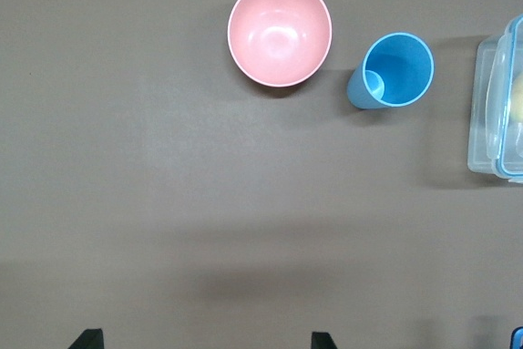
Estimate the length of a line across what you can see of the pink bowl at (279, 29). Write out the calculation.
Real size ~ 13.5 cm
Edge pixels: (228, 38), (331, 38)
Apparent size = 331 - 228 = 103 px
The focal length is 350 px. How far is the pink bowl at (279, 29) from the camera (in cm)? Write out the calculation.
Distance = focal length * real size / apparent size = 350 * 13.5 / 103 = 45.9 cm
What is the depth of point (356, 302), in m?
0.553
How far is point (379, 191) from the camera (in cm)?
53.0
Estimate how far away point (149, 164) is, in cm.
52.8
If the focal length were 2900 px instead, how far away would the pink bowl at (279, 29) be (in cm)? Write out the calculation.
Distance = focal length * real size / apparent size = 2900 * 13.5 / 103 = 380.1 cm
